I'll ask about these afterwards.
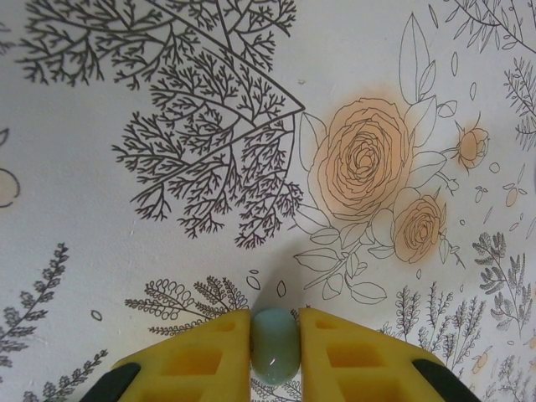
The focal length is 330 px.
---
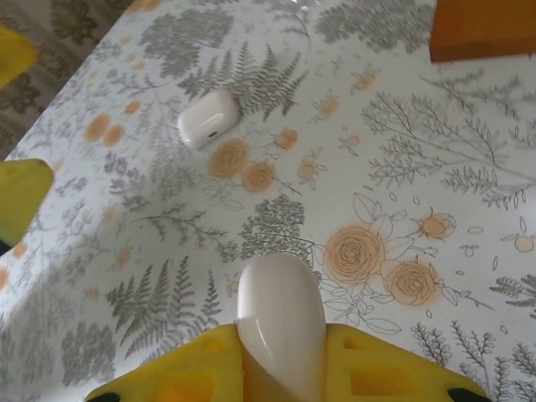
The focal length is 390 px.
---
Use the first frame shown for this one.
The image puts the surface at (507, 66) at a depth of 4.9 in.
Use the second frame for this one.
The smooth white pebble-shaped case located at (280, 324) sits 3.1 in from the camera.
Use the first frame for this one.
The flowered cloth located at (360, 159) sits 3.9 in from the camera.
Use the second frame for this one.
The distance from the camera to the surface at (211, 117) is 13.7 in.
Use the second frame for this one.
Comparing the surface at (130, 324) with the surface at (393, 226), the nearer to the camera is the surface at (393, 226).
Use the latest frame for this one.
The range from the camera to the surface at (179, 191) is 14.0 in.
